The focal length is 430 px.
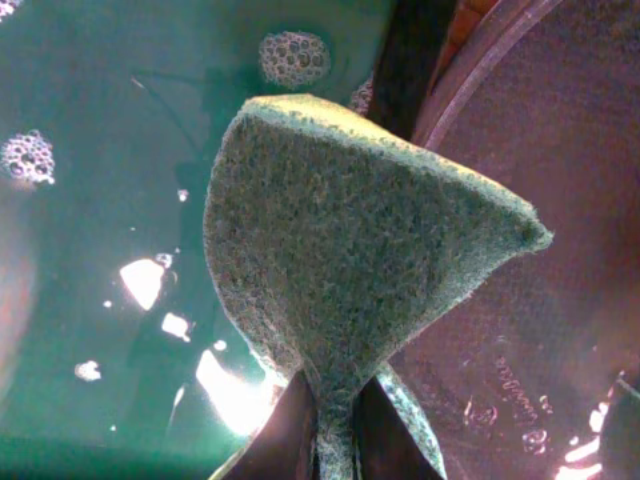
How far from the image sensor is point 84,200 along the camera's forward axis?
6.10 inches

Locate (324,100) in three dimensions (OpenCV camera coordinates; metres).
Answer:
(0.002, -0.050, 0.154)

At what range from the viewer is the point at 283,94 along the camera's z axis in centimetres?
15.4

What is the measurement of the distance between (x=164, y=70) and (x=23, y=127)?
0.164ft

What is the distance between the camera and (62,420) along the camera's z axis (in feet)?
0.590

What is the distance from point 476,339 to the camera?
0.195 meters

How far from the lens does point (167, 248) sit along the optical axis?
0.165 meters

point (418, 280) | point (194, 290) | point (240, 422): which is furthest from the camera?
point (240, 422)

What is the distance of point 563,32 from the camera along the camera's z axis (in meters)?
0.160

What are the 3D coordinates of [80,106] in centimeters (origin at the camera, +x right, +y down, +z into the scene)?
(-7.9, -4.5, 14.6)

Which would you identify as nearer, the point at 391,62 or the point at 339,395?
the point at 339,395

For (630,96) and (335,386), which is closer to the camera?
(335,386)

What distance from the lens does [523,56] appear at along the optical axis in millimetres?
160

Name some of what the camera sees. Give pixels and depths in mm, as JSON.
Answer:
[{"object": "sponge", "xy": [344, 228], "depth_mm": 80}]

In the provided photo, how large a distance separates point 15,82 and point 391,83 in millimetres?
123

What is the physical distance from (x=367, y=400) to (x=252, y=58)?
121 millimetres

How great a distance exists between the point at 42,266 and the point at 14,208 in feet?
0.073

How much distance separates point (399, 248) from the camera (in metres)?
0.080
